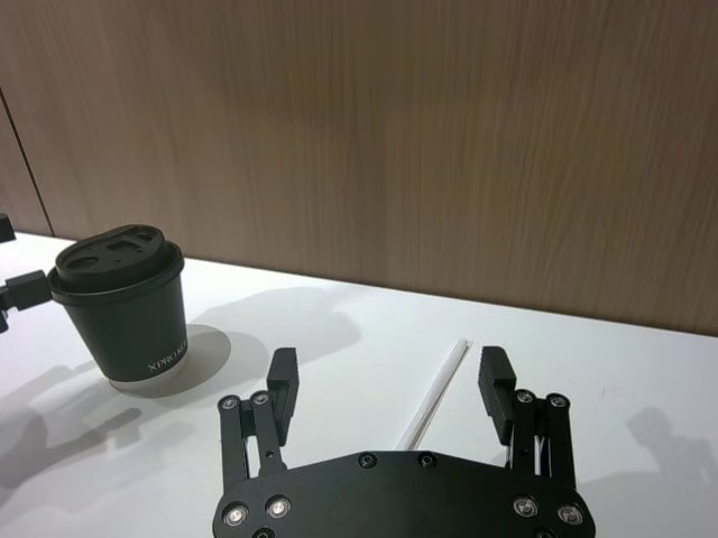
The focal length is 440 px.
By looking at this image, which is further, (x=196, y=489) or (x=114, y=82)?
(x=114, y=82)

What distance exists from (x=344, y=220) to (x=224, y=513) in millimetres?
380

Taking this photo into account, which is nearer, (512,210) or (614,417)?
(614,417)

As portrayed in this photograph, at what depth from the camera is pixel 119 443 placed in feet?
0.970

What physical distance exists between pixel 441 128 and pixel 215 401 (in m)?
0.290

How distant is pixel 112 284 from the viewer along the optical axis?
28.8 cm

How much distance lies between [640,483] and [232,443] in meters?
0.254

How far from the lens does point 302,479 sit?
10.8 centimetres

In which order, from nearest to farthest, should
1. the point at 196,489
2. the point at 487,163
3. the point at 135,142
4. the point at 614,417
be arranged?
the point at 196,489
the point at 614,417
the point at 487,163
the point at 135,142

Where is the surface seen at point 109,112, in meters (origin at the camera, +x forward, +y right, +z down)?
(0.505, -0.287, -0.179)

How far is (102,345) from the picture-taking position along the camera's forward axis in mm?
313

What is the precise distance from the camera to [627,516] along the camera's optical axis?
0.243 meters

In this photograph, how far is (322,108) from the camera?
42.0cm

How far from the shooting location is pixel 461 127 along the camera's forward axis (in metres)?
0.378

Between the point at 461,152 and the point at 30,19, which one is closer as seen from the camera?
the point at 461,152

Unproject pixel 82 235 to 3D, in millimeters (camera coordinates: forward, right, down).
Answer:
(617, -389, -45)

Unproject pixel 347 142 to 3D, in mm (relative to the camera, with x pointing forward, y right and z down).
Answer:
(427, -12, -121)

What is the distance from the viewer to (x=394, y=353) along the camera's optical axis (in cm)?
38.0

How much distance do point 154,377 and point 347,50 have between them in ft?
1.039

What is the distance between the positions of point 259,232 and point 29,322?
24.3 centimetres

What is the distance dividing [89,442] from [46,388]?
84 millimetres

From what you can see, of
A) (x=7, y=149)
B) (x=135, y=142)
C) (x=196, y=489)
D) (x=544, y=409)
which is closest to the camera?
(x=544, y=409)

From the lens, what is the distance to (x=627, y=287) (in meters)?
0.391
